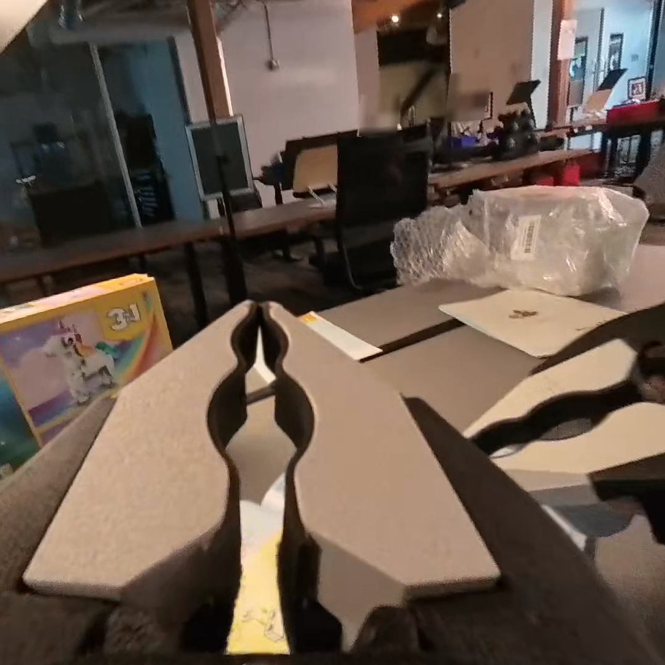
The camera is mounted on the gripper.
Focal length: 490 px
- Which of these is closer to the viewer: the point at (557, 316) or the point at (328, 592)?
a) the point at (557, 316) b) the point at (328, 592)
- b
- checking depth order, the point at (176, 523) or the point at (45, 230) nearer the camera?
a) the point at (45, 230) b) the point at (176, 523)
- b
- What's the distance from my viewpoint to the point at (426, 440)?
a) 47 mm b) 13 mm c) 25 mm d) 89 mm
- d
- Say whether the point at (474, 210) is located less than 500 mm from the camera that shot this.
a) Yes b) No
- b
